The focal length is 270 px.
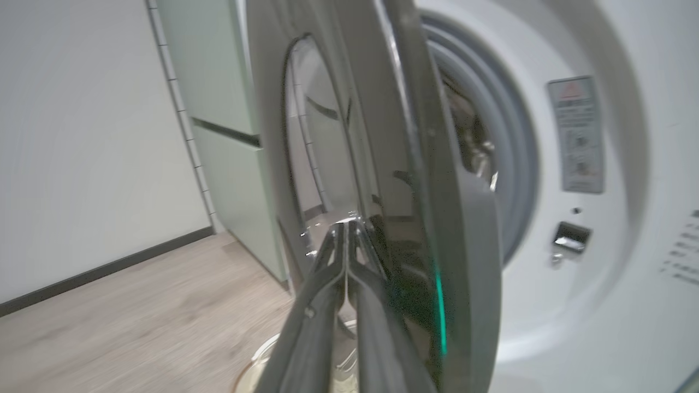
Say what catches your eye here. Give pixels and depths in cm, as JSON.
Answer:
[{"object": "white washing machine", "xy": [616, 261], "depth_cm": 18.1}]

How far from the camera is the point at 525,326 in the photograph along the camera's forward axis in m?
0.249

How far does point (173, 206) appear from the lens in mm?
1049

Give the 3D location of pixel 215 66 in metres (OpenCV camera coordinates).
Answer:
(-0.274, -0.269, 0.547)

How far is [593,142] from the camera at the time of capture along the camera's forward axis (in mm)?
171

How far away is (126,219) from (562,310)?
122.8 centimetres

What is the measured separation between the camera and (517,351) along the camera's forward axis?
255mm

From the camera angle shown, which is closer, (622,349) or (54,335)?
(622,349)

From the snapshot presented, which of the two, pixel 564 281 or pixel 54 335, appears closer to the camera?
pixel 564 281

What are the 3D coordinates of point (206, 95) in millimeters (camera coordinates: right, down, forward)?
(-355, -251, 664)

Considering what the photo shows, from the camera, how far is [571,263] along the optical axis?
20.5 cm

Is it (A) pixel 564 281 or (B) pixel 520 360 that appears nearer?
(A) pixel 564 281

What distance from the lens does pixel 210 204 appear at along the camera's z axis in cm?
113.1

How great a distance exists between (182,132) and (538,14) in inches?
43.95

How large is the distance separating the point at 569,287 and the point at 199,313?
854 millimetres

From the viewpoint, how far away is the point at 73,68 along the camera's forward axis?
29.19 inches

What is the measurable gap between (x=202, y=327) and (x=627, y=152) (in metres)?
0.870

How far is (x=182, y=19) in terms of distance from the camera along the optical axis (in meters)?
0.631
